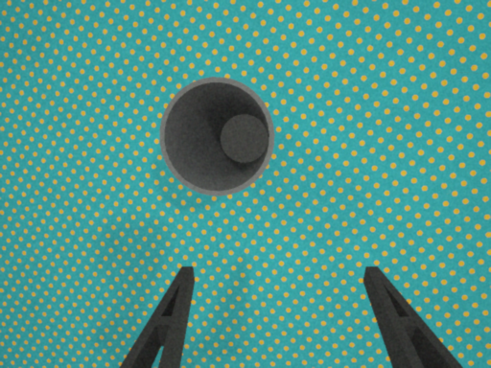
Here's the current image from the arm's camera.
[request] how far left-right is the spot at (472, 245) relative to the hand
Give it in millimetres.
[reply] right: 174
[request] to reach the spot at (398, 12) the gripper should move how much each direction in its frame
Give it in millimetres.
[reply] right: 105, up: 78, forward: 207
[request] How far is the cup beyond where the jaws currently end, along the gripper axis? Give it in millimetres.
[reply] 176
